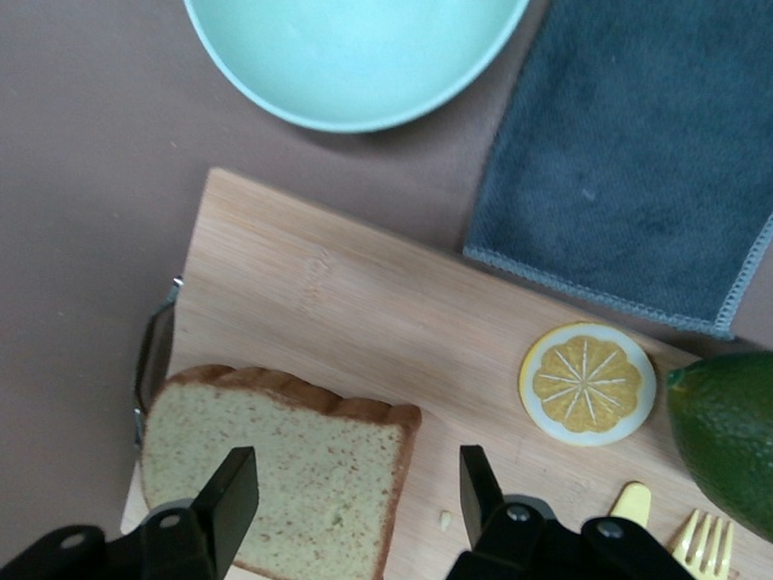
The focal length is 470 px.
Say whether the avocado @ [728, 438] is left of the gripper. no
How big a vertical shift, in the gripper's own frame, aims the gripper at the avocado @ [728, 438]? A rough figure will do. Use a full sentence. The TCP, moving up or down in the tool frame to center on the avocado @ [728, 438], needs to go 1 cm up.
